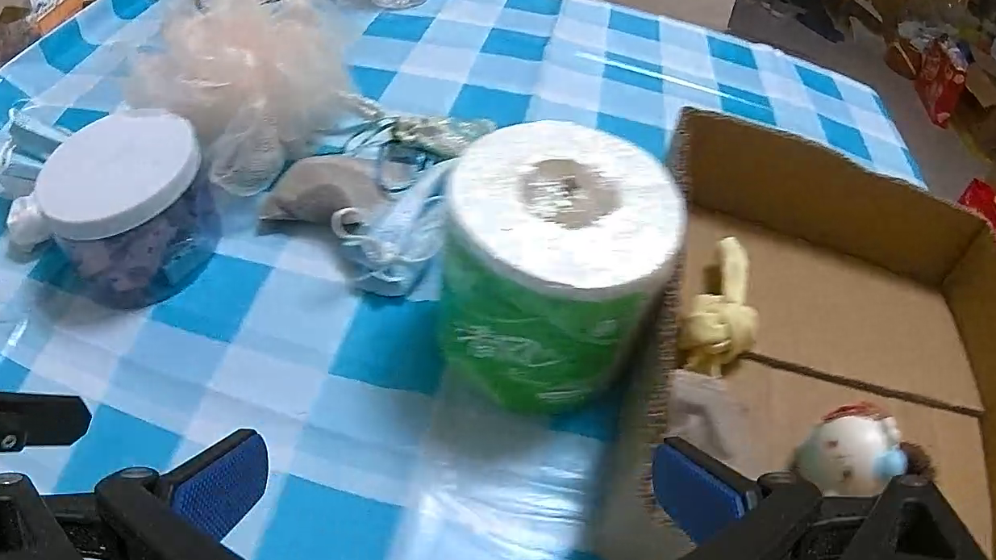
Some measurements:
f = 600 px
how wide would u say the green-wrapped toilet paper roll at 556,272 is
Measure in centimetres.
About 9.1 cm.
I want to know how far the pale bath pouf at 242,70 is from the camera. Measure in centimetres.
About 30.9 cm.
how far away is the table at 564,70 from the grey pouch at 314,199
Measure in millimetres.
About 275 mm.
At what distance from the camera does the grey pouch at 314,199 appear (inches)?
About 13.3 in.
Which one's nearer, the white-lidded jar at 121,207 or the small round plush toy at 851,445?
The small round plush toy.
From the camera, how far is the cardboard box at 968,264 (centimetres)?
About 32.0 cm.
